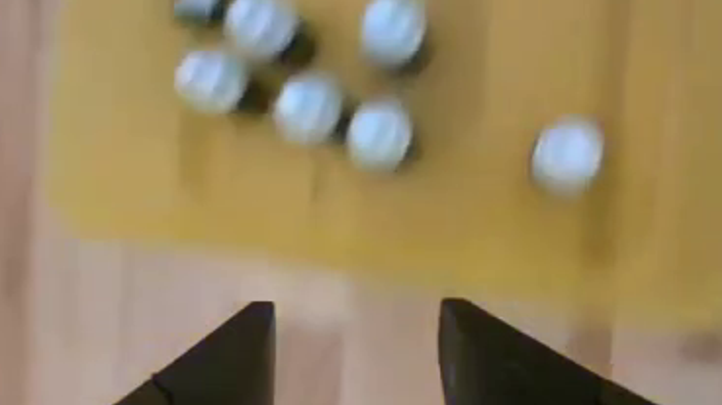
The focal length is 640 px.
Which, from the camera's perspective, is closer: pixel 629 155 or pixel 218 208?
pixel 629 155

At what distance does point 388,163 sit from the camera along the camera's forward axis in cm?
20.2

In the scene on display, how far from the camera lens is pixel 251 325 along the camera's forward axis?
9.2cm

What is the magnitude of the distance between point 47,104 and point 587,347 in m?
0.224

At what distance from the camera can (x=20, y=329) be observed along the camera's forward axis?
0.820ft

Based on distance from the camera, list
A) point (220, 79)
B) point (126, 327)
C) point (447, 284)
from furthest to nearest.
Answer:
point (126, 327) → point (447, 284) → point (220, 79)

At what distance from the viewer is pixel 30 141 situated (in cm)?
25.2

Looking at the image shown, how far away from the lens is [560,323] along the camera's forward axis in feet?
0.695

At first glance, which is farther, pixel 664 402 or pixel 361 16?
pixel 361 16

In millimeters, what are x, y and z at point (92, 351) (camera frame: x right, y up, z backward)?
(-108, -60, -243)

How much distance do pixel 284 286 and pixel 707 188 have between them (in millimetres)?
141

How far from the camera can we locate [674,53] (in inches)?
8.20

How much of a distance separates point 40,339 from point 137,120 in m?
0.099

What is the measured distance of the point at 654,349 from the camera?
0.677 ft

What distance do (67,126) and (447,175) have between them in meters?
0.153

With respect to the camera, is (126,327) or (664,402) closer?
(664,402)

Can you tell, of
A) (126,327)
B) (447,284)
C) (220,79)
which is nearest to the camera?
(220,79)

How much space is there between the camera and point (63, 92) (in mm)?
250

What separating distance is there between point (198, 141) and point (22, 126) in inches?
3.19

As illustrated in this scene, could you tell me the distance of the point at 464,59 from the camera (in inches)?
8.68

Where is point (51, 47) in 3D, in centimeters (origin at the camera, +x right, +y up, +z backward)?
(-12.7, 6.4, -25.1)

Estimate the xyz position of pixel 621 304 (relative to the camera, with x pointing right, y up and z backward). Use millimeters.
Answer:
(82, -33, -209)

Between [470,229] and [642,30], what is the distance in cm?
8.3
